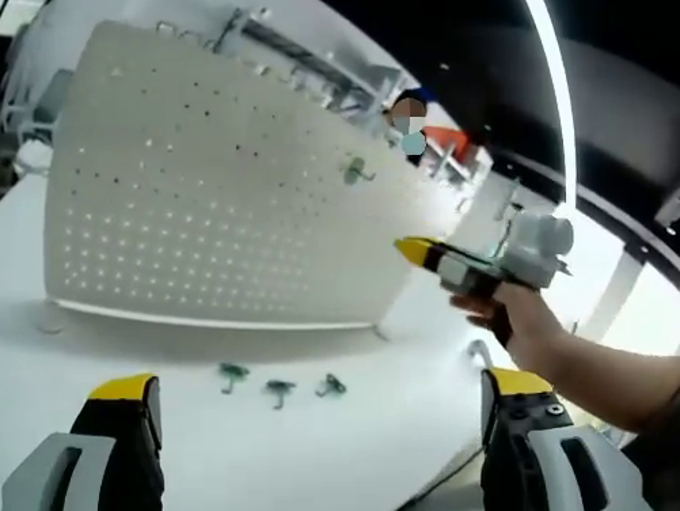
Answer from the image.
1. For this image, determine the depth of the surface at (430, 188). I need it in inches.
About 21.7in.
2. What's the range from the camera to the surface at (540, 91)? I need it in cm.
About 211.9cm.
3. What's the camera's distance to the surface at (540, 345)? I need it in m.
About 0.212m.
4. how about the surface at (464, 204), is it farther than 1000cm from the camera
Nope.
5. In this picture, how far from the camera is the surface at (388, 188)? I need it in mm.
About 484mm.
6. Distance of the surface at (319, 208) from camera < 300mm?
Nope.
